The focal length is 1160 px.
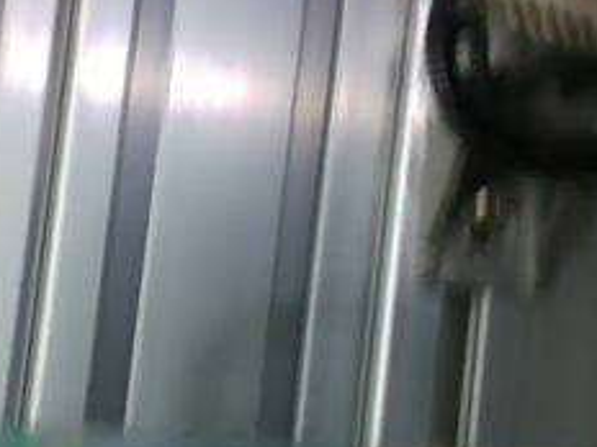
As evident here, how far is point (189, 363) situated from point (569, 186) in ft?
0.303

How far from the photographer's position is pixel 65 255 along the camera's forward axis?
0.863ft

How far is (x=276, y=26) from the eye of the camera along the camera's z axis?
27.7 cm

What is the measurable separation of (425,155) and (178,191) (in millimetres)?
57

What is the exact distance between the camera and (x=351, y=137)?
27.7cm

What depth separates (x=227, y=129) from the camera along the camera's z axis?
0.895 feet

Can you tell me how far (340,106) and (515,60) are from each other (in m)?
0.059

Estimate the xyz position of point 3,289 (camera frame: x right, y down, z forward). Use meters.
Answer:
(-0.067, 0.015, 0.260)

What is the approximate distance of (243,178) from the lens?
0.892ft

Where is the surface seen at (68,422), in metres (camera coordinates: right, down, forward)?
(-0.052, 0.045, 0.258)

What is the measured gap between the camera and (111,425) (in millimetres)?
260

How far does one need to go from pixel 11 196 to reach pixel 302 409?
0.273 ft

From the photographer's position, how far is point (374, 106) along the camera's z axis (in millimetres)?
279

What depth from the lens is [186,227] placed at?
0.880 feet

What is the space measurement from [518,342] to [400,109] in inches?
2.39

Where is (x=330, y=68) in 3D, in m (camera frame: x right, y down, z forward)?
(0.007, -0.036, 0.279)

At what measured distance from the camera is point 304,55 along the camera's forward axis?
0.912ft
